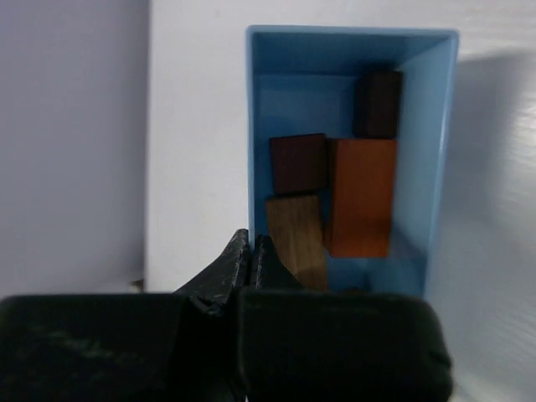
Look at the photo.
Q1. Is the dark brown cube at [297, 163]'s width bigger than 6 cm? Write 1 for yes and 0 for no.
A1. 0

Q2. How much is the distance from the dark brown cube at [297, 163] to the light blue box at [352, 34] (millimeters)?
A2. 61 mm

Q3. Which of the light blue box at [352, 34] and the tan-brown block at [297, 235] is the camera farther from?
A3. The tan-brown block

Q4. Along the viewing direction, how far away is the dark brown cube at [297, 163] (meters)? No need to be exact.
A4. 0.16 m

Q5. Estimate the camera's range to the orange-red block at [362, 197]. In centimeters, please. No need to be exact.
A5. 16 cm

